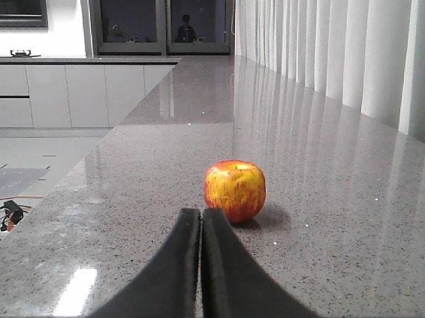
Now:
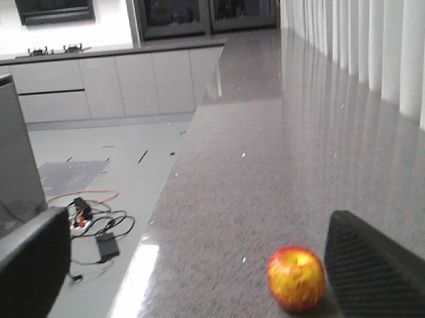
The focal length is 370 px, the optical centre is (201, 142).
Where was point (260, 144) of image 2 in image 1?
[208, 119]
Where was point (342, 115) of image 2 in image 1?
[288, 104]
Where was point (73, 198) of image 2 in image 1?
[3, 202]
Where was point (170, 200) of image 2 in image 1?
[107, 151]
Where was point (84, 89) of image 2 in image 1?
[29, 96]
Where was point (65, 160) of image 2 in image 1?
[0, 167]
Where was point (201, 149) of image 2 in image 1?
[146, 120]
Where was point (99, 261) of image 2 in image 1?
hidden
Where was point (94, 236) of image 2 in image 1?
hidden
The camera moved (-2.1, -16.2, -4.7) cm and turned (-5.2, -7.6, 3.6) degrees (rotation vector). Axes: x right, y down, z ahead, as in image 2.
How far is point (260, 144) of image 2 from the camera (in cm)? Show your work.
Match in image 1: (208, 119)
Lens distortion: small
Corrected for the turn = (208, 119) rotated by (5.2, 7.6, -3.6) degrees = (255, 83)
Parallax in y = 83 - 144 = -61 px
Pixels from centre = 83 - 142 = -59 px
Depth = (focal length × move down - pixels from centre × move ahead) / parallax = (370 × (-16.2) - (-59) × (-4.7)) / (-61) = (-5994 - 277.3) / (-61) = -6271.3 / (-61) = 102.8 cm
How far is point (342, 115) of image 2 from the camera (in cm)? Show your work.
Match in image 1: (288, 104)
Lens distortion: small
Corrected for the turn = (288, 104) rotated by (5.2, 7.6, -3.6) degrees = (340, 60)
Parallax in y = 60 - 115 = -55 px
Pixels from centre = 60 - 142 = -82 px
Depth = (focal length × move down - pixels from centre × move ahead) / parallax = (370 × (-16.2) - (-82) × (-4.7)) / (-55) = (-5994 - 385.4) / (-55) = -6379.4 / (-55) = 116.0 cm
